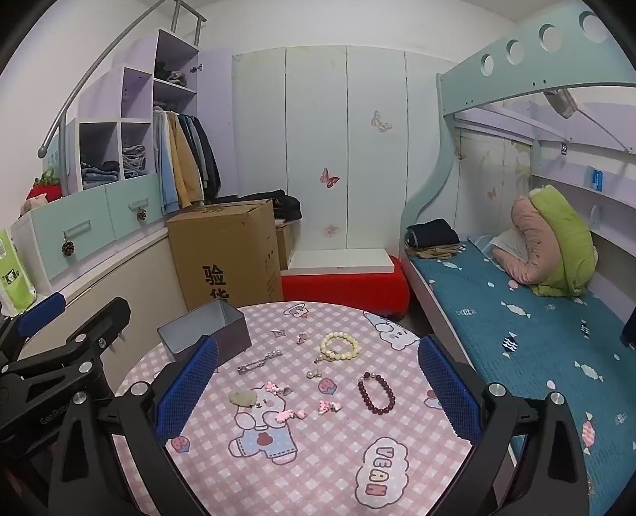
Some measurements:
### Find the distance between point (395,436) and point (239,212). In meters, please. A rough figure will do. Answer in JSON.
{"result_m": 0.93}

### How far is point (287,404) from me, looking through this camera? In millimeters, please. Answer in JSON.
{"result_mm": 306}

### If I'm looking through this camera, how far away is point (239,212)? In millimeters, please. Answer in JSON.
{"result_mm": 969}

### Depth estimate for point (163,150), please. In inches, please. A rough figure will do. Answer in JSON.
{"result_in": 39}

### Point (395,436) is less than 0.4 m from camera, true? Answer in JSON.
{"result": true}

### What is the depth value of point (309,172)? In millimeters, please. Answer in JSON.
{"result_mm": 1572}

